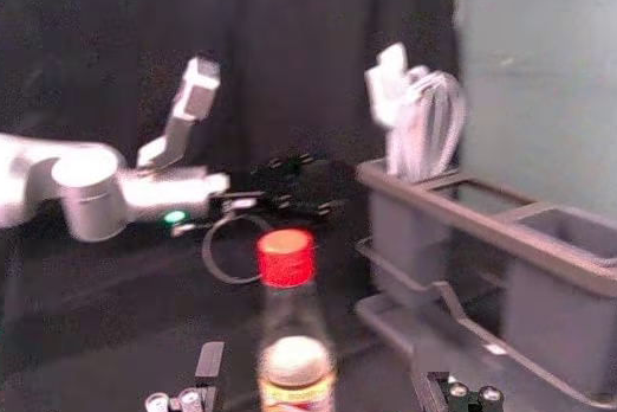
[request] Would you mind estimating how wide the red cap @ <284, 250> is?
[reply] 1.2 inches
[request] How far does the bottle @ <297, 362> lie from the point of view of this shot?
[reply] 10.2 inches
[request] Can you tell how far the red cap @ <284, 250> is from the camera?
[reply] 10.1 inches
